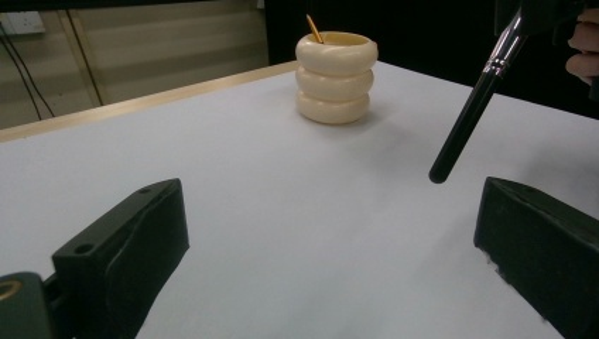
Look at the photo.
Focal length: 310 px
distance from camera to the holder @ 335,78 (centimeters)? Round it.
37

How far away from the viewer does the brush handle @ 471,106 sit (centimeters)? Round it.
19

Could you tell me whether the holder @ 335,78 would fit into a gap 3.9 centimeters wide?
No

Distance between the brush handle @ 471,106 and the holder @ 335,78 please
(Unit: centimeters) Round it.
20

